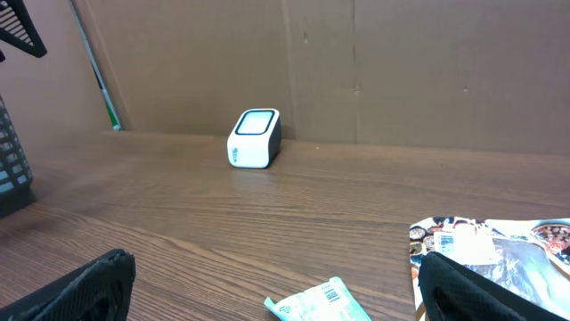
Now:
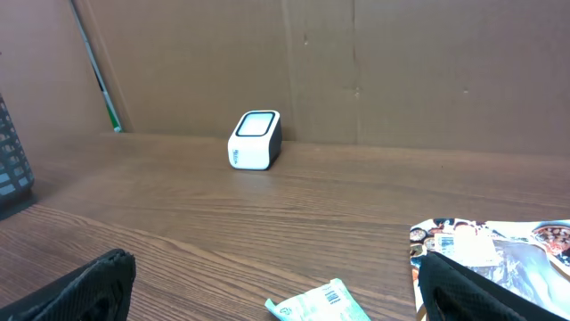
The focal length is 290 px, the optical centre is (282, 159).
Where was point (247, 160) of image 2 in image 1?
[246, 159]
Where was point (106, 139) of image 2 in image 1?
[105, 138]
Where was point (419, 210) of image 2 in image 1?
[418, 209]
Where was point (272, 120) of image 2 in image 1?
[272, 119]
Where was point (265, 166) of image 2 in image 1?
[265, 164]
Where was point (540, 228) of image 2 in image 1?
[539, 227]
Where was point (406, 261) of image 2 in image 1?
[405, 260]
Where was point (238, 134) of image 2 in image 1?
[237, 132]
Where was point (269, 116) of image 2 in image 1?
[268, 114]
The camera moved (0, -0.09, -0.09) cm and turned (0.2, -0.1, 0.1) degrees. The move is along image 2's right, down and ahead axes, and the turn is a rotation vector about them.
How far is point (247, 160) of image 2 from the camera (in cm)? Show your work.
Match in image 1: (246, 159)
Lens distortion: small
Without the rotation = (246, 159) rotated by (-0.2, 0.1, -0.1) degrees = (247, 160)
Disparity in x = 247 − 247 = 0 px, too small to triangulate
Estimated depth ≈ 57.5 cm
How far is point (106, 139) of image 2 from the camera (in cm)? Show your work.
Match in image 1: (105, 138)
Lens distortion: small
Without the rotation = (105, 138) rotated by (-0.2, 0.1, -0.1) degrees = (106, 139)
Disparity in x = 106 − 106 = 0 px, too small to triangulate
Estimated depth ≈ 92.8 cm
